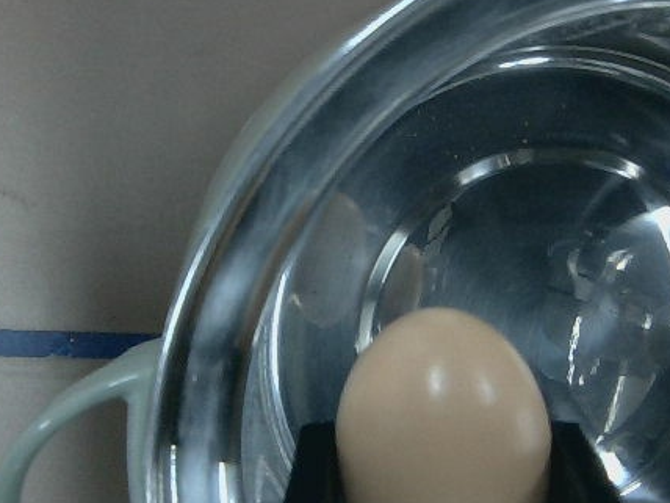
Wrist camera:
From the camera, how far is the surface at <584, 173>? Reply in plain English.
The distance from the camera to the surface at <584, 173> is 9.5 in.
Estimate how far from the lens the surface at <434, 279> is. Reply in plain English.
Along the camera's viewing axis, the surface at <434, 279> is 9.7 in out.
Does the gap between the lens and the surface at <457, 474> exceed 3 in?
Yep
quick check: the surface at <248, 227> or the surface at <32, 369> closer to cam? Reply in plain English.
Weighing the surface at <248, 227> against the surface at <32, 369> for camera distance, the nearer is the surface at <248, 227>.
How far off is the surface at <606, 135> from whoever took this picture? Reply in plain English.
The surface at <606, 135> has a depth from the camera of 9.3 in.
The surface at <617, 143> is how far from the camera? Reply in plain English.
The z-distance from the camera to the surface at <617, 143> is 9.4 in.
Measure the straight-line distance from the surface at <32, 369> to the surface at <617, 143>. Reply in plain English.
Between the surface at <32, 369> and the surface at <617, 143>, the distance is 8.9 in.
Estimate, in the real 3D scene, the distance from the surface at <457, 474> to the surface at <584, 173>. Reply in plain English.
Going straight from the surface at <457, 474> to the surface at <584, 173> covers 5.7 in.
